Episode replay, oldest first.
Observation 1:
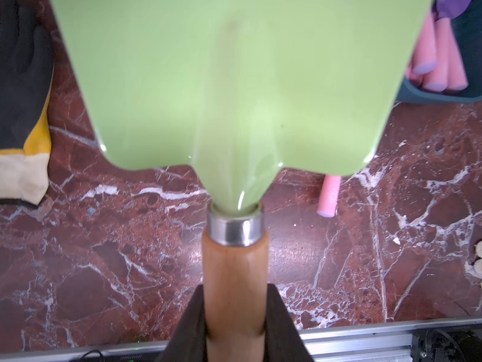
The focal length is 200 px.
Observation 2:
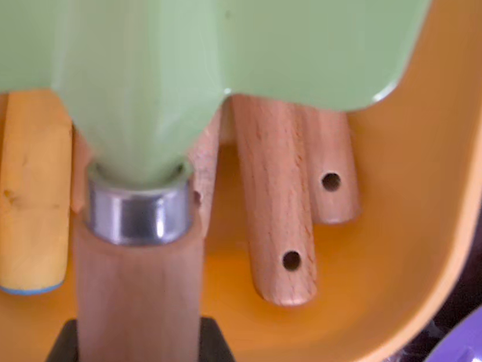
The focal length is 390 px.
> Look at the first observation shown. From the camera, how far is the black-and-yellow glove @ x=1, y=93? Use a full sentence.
Measured from the camera, the black-and-yellow glove @ x=1, y=93 is 0.233 metres away.
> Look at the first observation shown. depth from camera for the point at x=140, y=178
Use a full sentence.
Along the camera's viewing axis, the point at x=140, y=178 is 0.301 metres out.
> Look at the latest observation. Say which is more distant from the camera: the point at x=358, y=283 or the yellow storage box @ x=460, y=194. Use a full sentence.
Of the point at x=358, y=283 and the yellow storage box @ x=460, y=194, the one sitting further away is the point at x=358, y=283.
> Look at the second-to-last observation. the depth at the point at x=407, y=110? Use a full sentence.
The point at x=407, y=110 has a depth from the camera of 0.348 metres.
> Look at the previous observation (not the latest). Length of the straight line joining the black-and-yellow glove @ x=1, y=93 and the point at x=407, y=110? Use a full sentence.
Measured in 3D, the distance from the black-and-yellow glove @ x=1, y=93 to the point at x=407, y=110 is 0.578 metres.
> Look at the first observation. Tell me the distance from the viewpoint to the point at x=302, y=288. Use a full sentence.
The point at x=302, y=288 appears at a camera distance of 0.356 metres.
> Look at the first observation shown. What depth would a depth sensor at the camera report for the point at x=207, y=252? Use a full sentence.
The z-distance from the camera to the point at x=207, y=252 is 0.063 metres.
